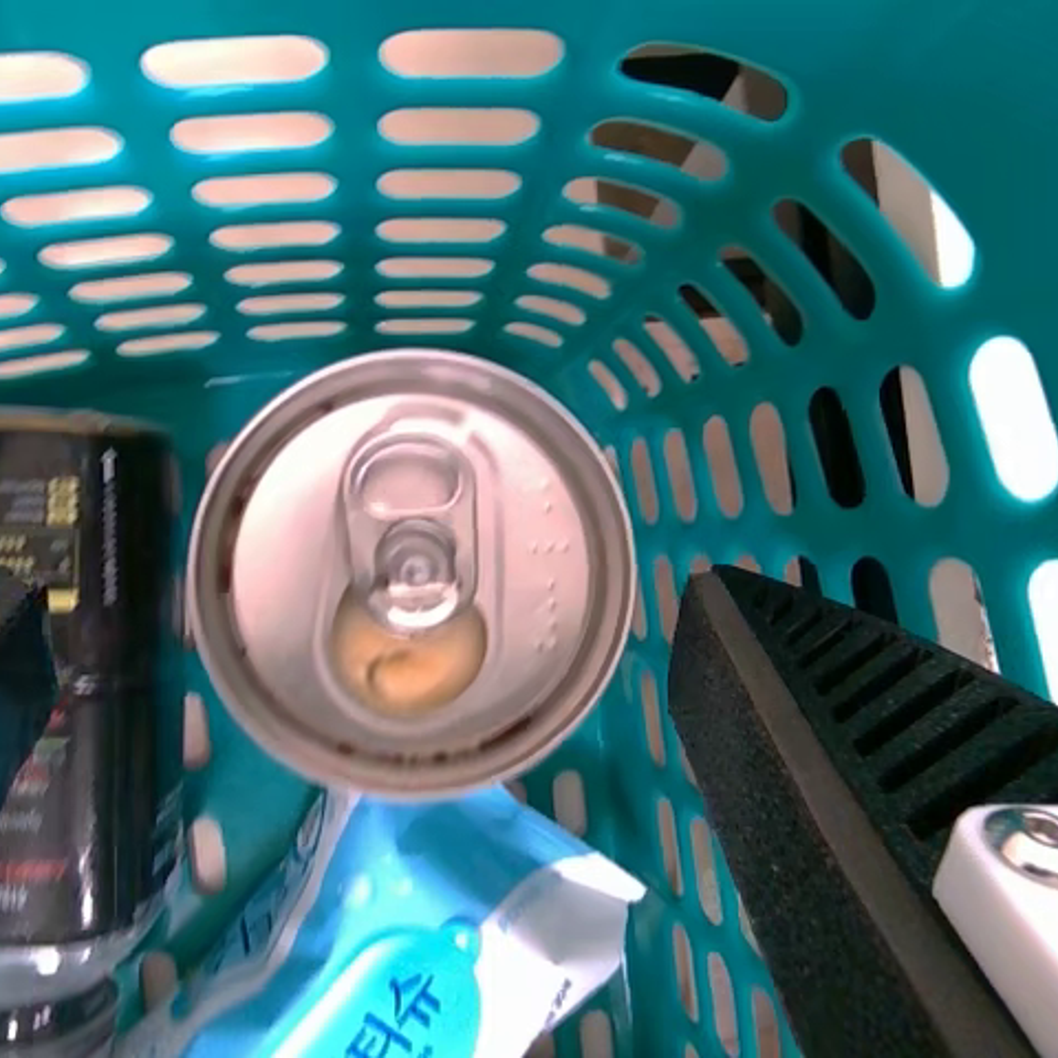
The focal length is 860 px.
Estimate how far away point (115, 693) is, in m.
0.19
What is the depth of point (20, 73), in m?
0.12
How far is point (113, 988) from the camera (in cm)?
21.7
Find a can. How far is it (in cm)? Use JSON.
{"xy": [545, 565], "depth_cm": 10.9}
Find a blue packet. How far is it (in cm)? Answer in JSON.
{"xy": [378, 937], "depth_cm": 20.0}
